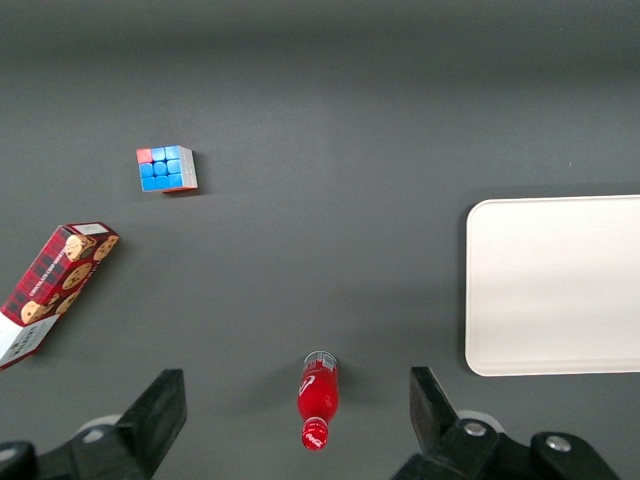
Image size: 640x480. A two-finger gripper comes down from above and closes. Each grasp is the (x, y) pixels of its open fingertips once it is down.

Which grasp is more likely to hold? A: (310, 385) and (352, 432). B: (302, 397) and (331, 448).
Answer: B

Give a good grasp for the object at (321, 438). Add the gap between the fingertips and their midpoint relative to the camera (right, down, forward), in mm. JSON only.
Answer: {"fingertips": [[295, 416], [337, 419]], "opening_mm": 48, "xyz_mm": [-7, 195, 436]}

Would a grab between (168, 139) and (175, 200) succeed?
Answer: Yes

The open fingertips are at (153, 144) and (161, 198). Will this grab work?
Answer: Yes

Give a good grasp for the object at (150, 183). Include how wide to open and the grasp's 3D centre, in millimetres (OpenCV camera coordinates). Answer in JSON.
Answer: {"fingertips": [[170, 197], [171, 143]], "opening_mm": 75, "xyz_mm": [-213, -104, 541]}

